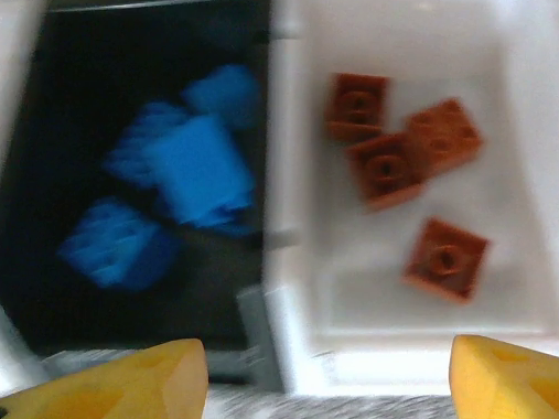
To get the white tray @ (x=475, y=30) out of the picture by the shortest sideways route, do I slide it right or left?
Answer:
right
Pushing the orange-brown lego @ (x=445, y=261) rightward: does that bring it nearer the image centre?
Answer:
no
